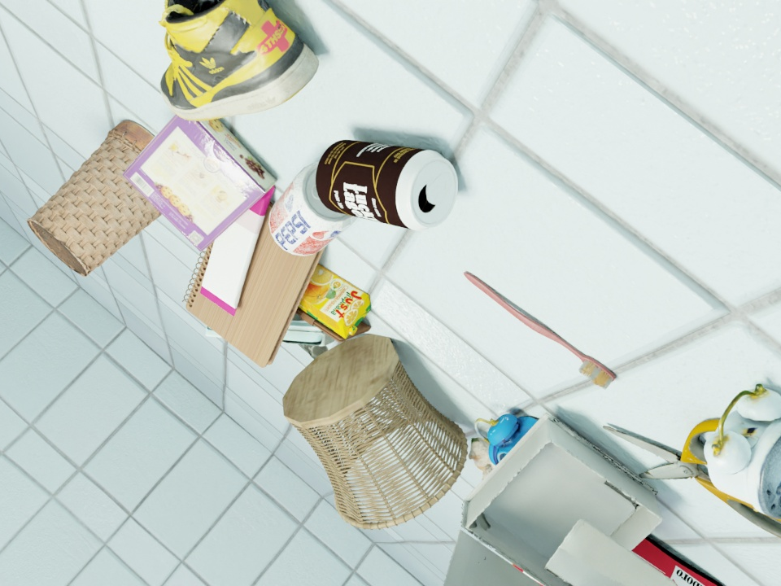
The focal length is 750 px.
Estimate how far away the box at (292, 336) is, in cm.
115.8
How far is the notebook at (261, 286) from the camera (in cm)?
103.4
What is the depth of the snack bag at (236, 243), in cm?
100.8
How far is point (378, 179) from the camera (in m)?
0.656
